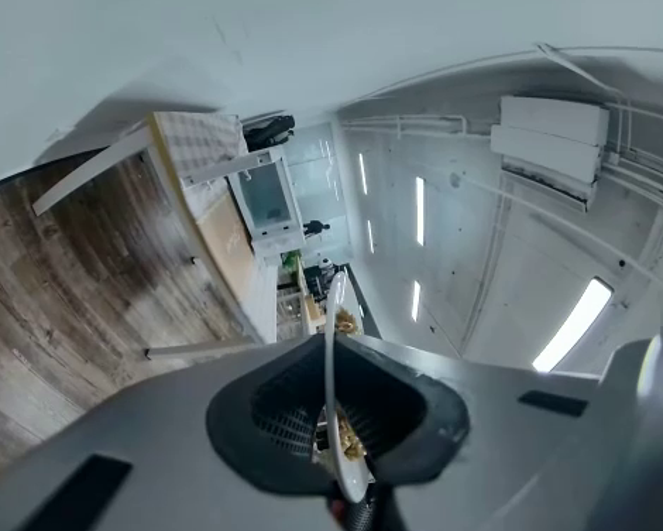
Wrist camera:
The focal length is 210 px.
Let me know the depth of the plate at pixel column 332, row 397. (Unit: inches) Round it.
About 4 inches from the camera.

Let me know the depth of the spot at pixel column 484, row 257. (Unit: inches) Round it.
About 114 inches from the camera.

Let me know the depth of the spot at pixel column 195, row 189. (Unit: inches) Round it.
About 21 inches from the camera.

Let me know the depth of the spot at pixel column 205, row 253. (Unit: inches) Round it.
About 23 inches from the camera.

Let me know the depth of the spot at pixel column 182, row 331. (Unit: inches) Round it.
About 52 inches from the camera.

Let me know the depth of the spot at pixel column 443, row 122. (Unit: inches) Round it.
About 74 inches from the camera.

